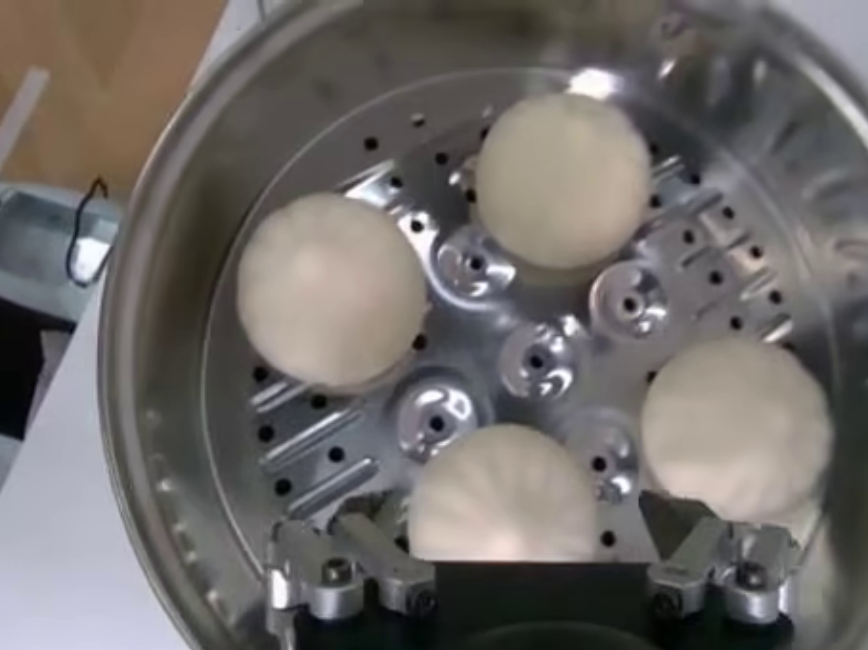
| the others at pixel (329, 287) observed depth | 8.9 inches. |
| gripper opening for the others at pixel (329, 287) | 2.8 inches. |
